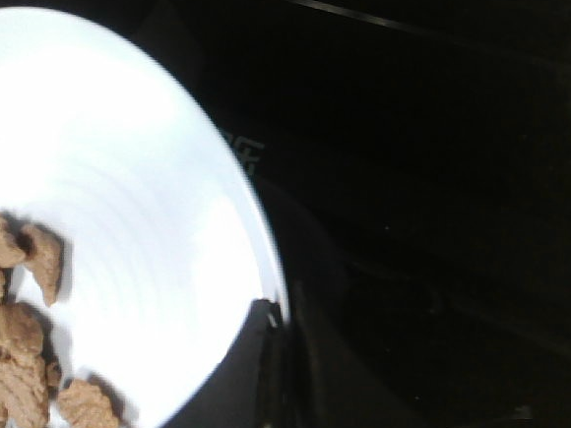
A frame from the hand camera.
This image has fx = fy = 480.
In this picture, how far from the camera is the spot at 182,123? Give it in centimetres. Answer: From where the picture was taken, the spot at 182,123 is about 12.8 centimetres away.
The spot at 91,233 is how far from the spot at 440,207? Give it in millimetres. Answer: From the spot at 440,207 to the spot at 91,233 it is 126 millimetres.
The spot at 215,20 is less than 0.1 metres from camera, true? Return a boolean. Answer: false
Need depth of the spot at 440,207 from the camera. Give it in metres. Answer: The distance from the camera to the spot at 440,207 is 0.187 metres.
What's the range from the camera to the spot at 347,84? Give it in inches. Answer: The distance between the lens and the spot at 347,84 is 7.9 inches.
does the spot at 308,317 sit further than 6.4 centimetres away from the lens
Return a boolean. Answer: true
